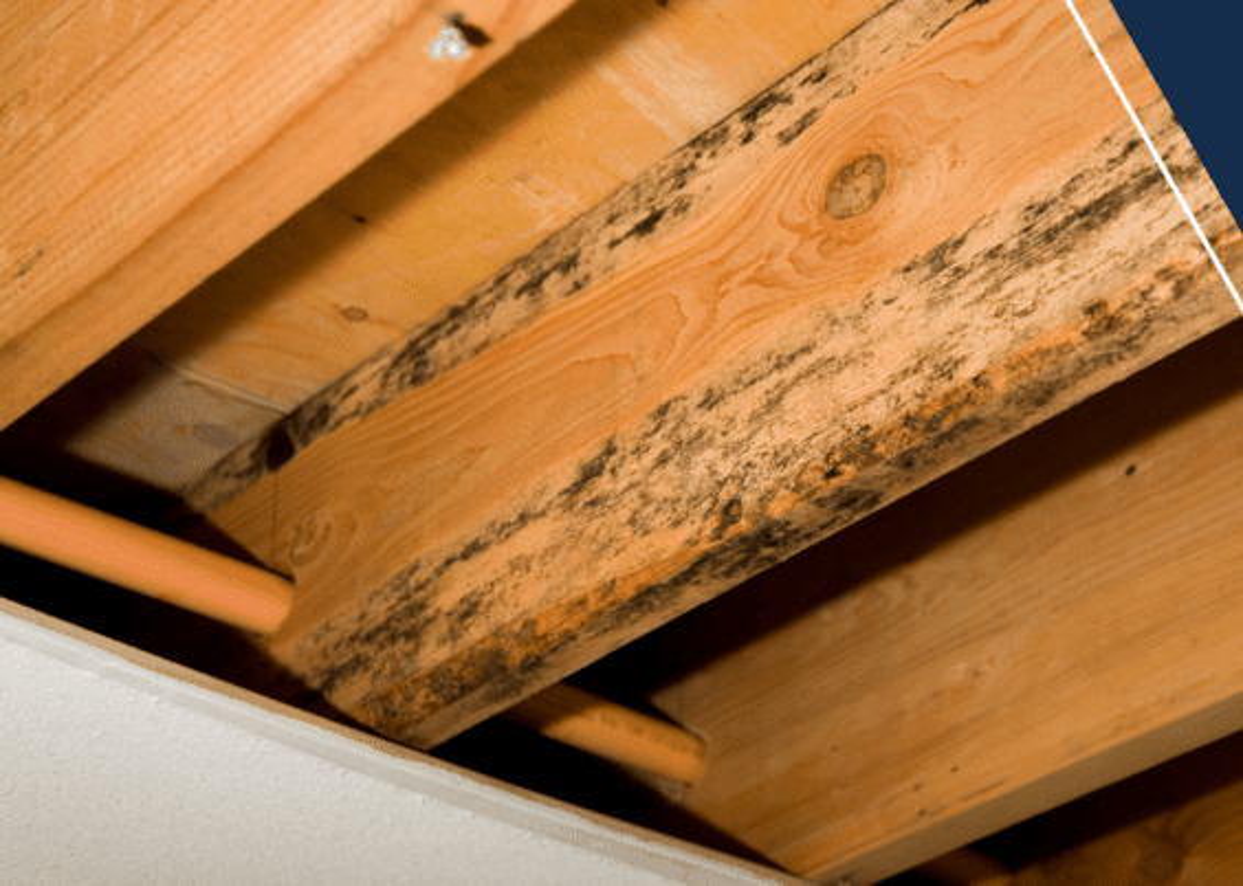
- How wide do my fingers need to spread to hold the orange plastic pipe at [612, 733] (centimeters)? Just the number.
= 2.9
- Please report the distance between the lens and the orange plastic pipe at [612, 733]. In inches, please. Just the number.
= 39.3
